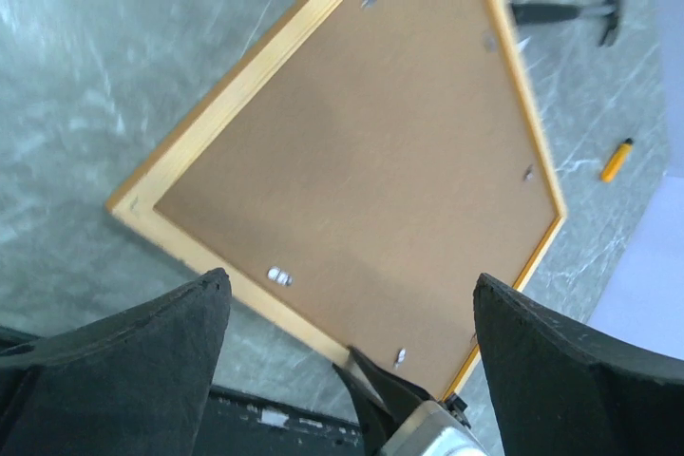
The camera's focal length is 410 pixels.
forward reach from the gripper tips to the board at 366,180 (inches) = 6.1
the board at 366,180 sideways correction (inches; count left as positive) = -0.1
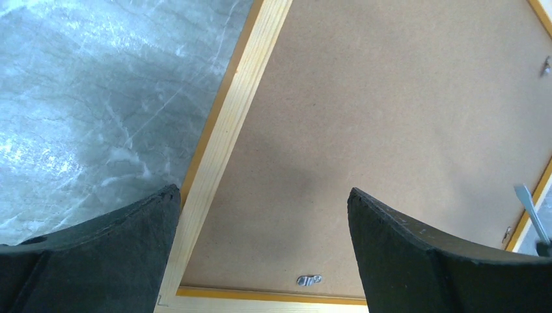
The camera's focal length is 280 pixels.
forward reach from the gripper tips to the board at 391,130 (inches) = 2.9
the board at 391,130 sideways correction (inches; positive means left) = -3.8
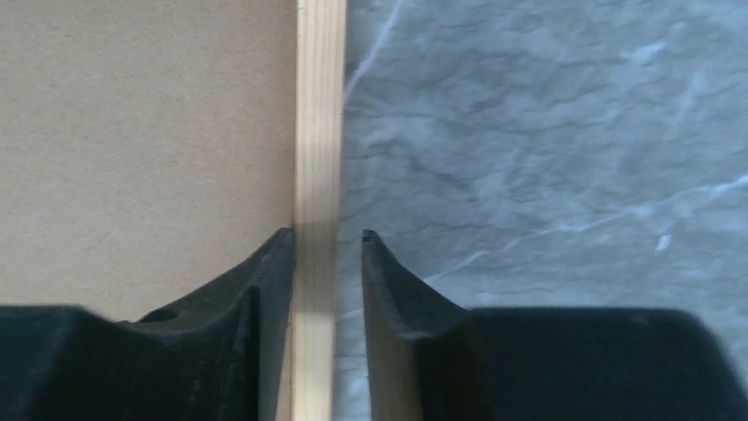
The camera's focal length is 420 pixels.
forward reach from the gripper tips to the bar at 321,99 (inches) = 1.1
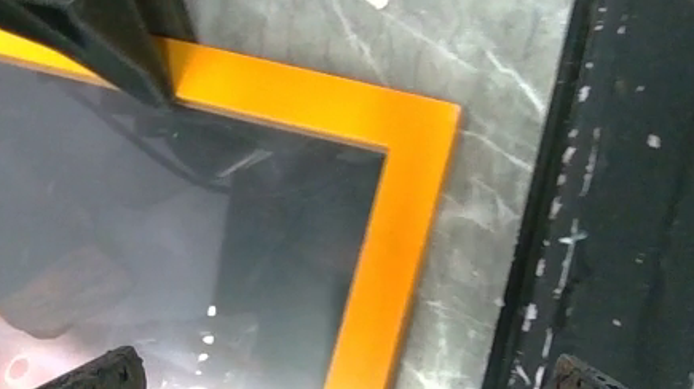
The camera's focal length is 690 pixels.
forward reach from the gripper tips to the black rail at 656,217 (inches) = 3.6
